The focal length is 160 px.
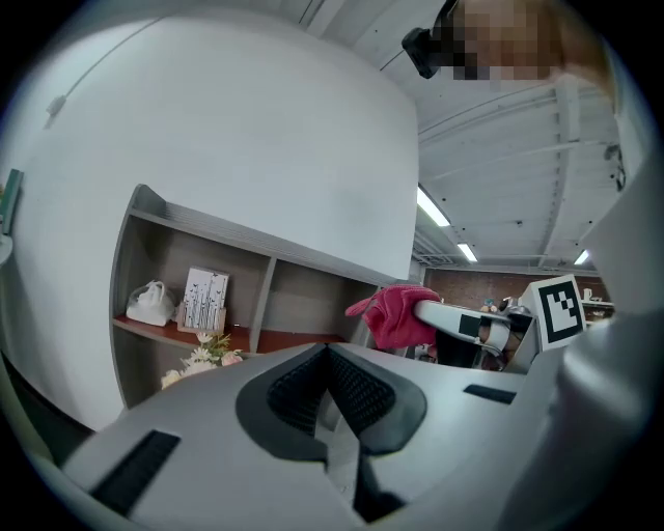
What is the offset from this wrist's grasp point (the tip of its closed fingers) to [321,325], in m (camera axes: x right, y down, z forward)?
(-0.044, 0.149, 0.399)

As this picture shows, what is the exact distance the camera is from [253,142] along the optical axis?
1.233ft

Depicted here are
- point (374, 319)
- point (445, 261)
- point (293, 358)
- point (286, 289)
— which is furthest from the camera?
point (445, 261)

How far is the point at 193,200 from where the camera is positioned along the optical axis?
31.1 cm

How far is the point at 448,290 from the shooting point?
4.943m

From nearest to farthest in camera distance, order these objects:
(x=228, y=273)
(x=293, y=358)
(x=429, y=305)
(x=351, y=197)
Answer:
(x=293, y=358)
(x=429, y=305)
(x=228, y=273)
(x=351, y=197)

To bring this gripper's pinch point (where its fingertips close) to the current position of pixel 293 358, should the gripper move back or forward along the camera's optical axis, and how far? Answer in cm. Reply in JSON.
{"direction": "back", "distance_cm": 2.5}

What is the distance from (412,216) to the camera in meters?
0.778

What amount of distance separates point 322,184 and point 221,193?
31.5cm

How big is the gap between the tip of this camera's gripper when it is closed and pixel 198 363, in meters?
0.274

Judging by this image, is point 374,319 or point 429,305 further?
point 374,319

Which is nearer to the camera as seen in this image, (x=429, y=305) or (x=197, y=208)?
(x=429, y=305)

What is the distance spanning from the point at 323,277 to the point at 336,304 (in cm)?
11.1

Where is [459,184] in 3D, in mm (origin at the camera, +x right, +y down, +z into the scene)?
(1893, -1215, 1790)

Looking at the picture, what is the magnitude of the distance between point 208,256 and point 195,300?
0.116 meters

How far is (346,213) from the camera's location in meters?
0.552

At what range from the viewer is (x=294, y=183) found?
0.450 m

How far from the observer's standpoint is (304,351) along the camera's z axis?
96 mm

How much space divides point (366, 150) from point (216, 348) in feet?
2.810

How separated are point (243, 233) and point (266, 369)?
1.258 ft

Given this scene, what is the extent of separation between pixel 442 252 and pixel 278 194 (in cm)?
569.6

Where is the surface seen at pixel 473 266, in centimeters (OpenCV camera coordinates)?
(491.3, 1.6, 433.1)

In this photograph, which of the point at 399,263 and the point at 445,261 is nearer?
the point at 399,263

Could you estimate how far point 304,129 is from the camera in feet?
1.492

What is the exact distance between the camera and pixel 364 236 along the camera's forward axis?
599mm

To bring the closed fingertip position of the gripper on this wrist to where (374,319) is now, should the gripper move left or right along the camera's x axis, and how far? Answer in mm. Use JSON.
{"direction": "right", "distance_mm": 44}

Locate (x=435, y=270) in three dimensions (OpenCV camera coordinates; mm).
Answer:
(4152, 186, 5616)
